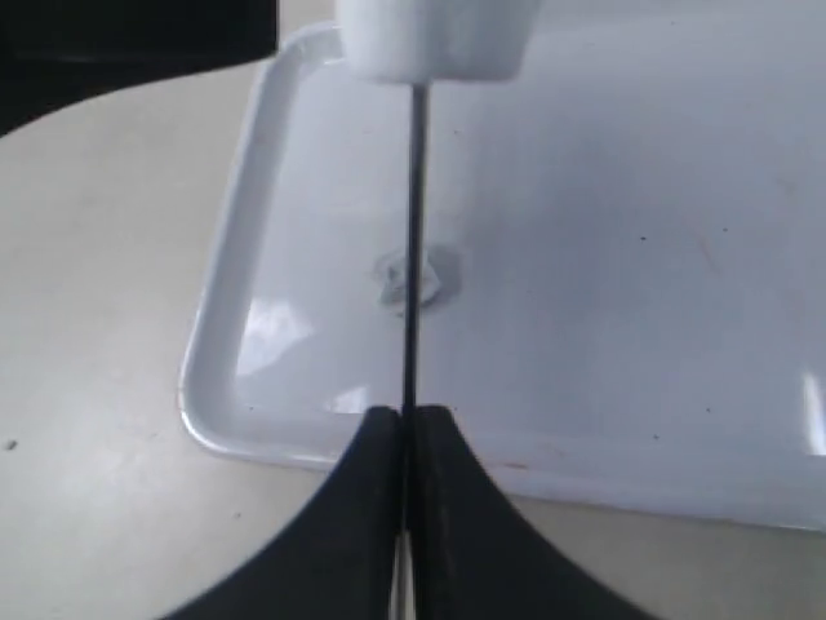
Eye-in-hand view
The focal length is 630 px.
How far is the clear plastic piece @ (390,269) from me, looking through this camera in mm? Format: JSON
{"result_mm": 230}
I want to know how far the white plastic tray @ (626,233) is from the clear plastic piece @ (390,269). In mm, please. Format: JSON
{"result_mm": 83}
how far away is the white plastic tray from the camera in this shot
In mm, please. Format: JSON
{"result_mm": 217}
